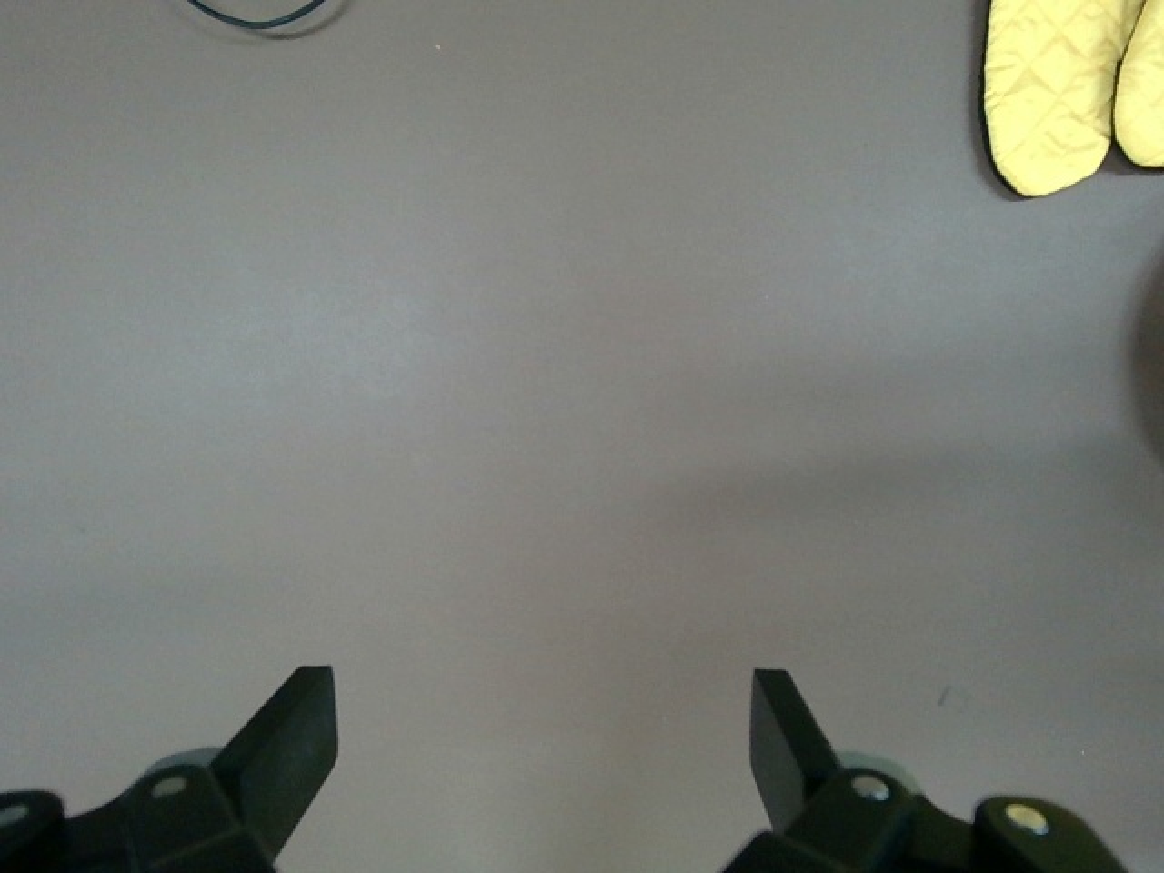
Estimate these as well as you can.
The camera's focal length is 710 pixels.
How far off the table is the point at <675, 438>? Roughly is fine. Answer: approx. 0 cm
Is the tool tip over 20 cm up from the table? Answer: yes
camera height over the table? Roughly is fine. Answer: approx. 57 cm
